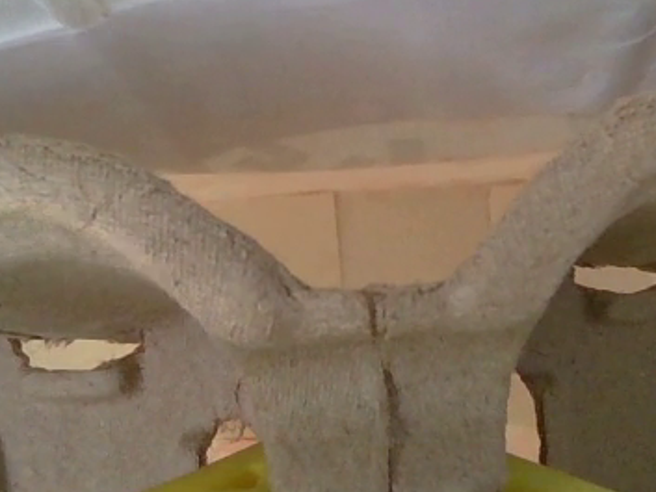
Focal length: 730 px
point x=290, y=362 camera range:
7 cm.
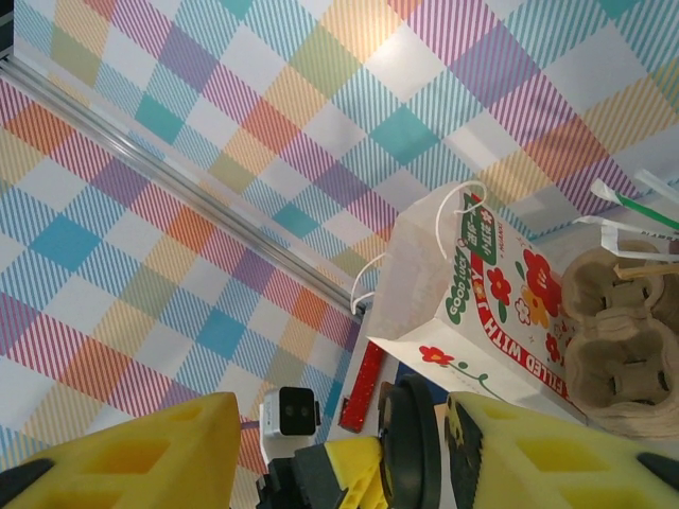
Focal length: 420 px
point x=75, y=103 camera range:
87 cm.
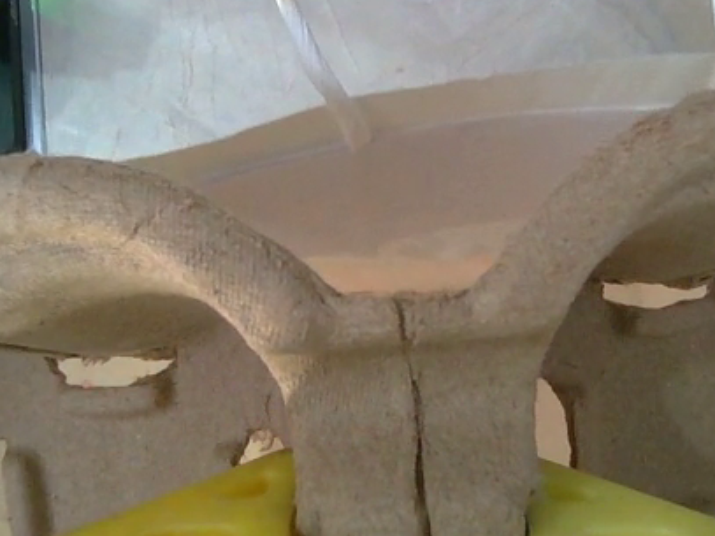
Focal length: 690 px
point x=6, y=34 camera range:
39 cm.
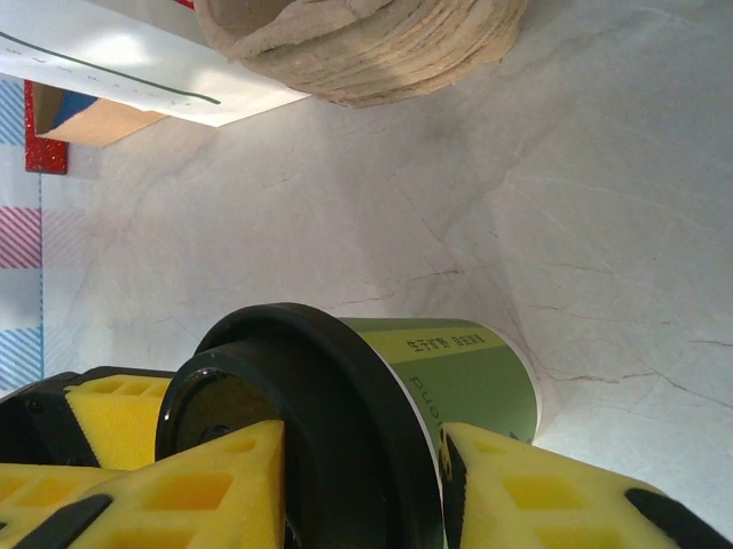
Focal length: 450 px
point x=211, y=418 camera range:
10 cm.
